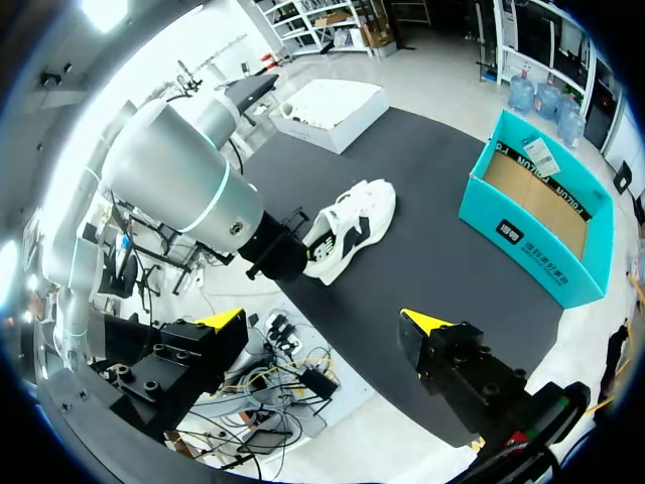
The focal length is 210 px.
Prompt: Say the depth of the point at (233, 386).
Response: I'd estimate 90.6 centimetres.

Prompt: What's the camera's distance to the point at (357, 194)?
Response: 45.5 centimetres, roughly.

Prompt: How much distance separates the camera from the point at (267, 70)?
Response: It's about 389.5 centimetres away.

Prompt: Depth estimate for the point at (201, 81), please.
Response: About 107.4 centimetres.

